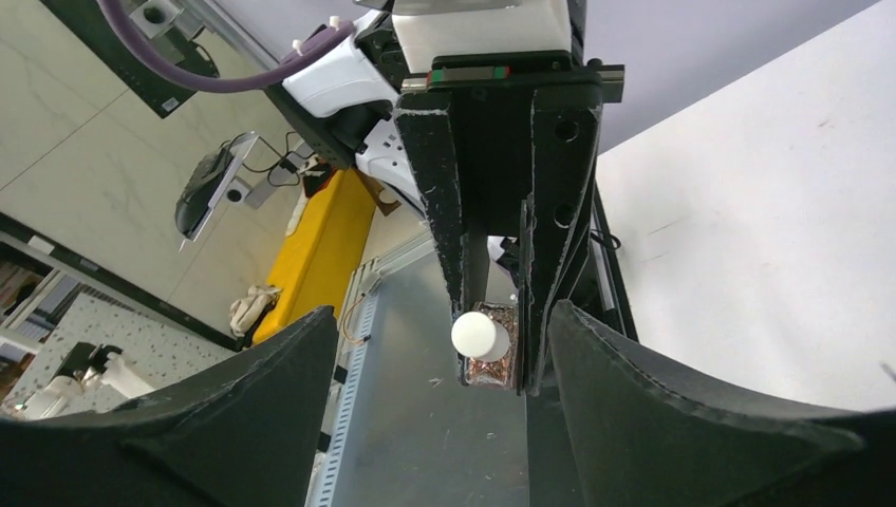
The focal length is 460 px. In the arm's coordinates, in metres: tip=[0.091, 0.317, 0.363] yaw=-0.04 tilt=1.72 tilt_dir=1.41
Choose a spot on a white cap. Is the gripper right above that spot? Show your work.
White cap: at (480, 337)
Spot straight below the gripper: (467, 330)
Gap right in the image ≈ 0.003 m
Gap up in the image ≈ -0.003 m
Image right, in the arm's axes = (cos(yaw), sin(yaw)) = (cos(-0.04), sin(-0.04)) = (0.999, -0.040)
Image up, in the arm's axes = (-sin(yaw), cos(yaw)) = (0.040, 0.999)
Move = gap right * image right + gap up * image up = 0.003 * (0.999, -0.040) + (-0.003) * (0.040, 0.999) = (0.003, -0.003) m
Target = tip + move = (0.091, 0.317) + (0.003, -0.003) = (0.094, 0.314) m
Distance to move = sqrt(0.003^2 + (-0.003)^2) = 0.004 m
Lined up (within 0.02 m)? 0.004 < 0.02, so yes
